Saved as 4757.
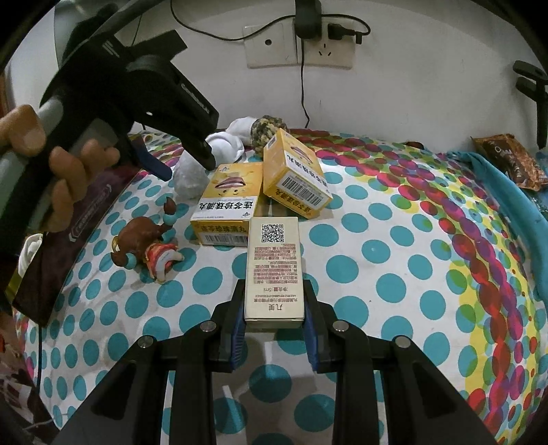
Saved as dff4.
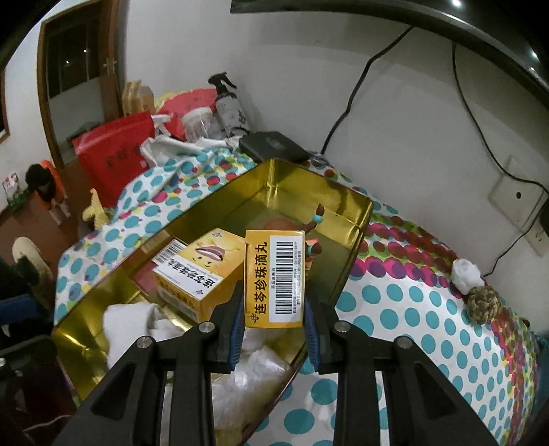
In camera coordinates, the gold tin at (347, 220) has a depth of 27.7 cm.
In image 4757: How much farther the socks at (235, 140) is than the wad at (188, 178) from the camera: 3.7 cm.
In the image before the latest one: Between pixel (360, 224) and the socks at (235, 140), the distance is 17.5 cm.
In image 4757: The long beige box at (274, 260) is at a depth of 10.5 cm.
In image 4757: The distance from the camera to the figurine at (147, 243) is 14.2 cm.
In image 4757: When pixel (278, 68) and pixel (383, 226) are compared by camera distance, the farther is pixel (278, 68).
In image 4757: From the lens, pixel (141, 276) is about 16.0 cm away.
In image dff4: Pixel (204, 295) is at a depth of 13.0 cm.
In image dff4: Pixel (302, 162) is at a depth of 38.8 cm.
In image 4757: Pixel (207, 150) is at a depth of 17.2 cm.
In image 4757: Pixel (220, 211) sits 15.5 cm from the camera.
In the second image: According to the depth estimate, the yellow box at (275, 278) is 10.5 cm from the camera.
